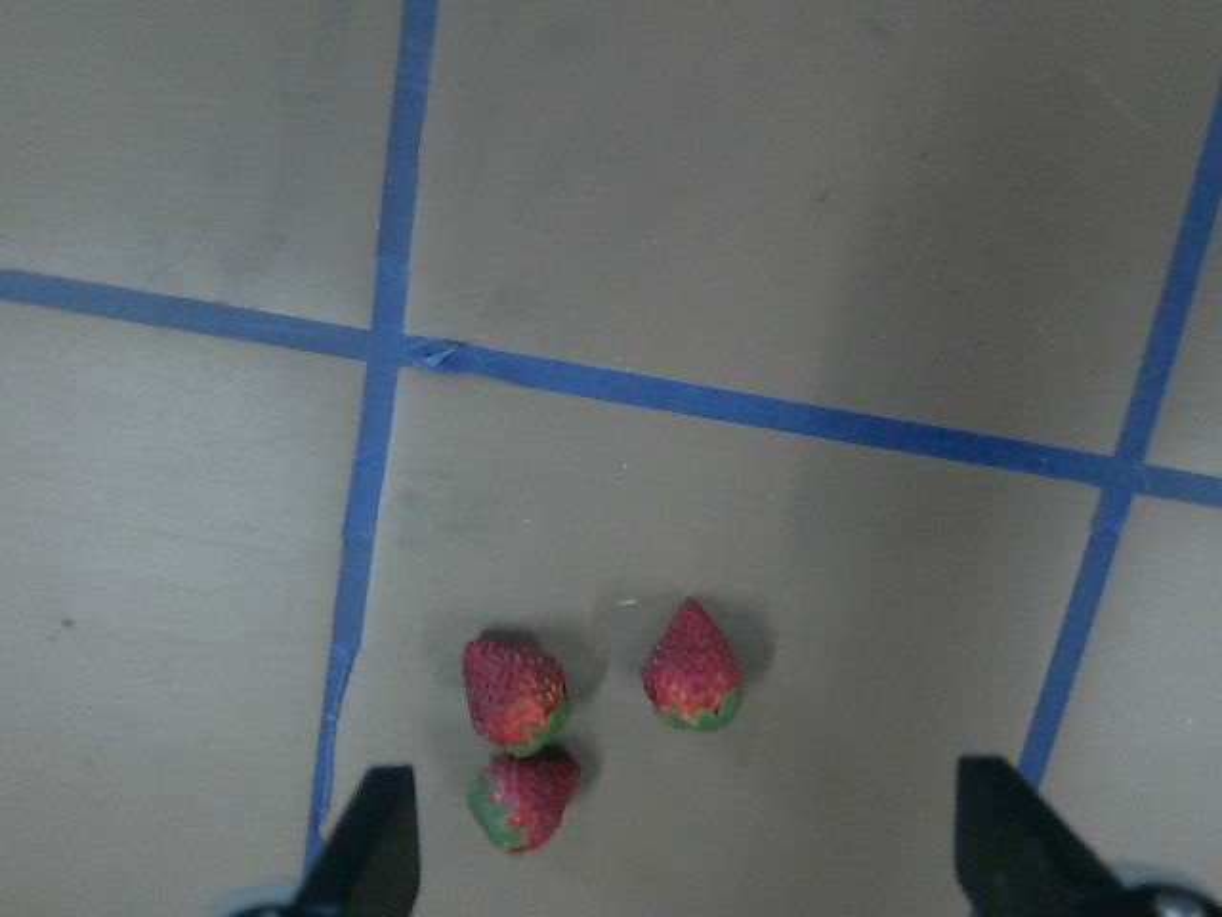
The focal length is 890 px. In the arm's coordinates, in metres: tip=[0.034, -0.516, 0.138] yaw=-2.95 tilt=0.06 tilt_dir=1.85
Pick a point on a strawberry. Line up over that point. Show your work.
Strawberry: at (690, 673)
Where the gripper would land: (652, 570)
Error right in the image: about 0.010 m
Error up in the image: about -0.025 m
Image right, in the arm's axes = (cos(yaw), sin(yaw)) = (cos(-2.95), sin(-2.95)) = (-0.982, -0.190)
Image up, in the arm's axes = (-sin(yaw), cos(yaw)) = (0.190, -0.982)
Move = error right * image right + error up * image up = 0.010 * (-0.982, -0.190) + (-0.025) * (0.190, -0.982) = (-0.015, 0.023) m
Target = tip + move = (0.034, -0.516) + (-0.015, 0.023) = (0.019, -0.493) m
Distance to move = sqrt((-0.015)^2 + 0.023^2) = 0.027 m
Lined up to begin with (within 0.02 m)? 0.027 >= 0.02, so no
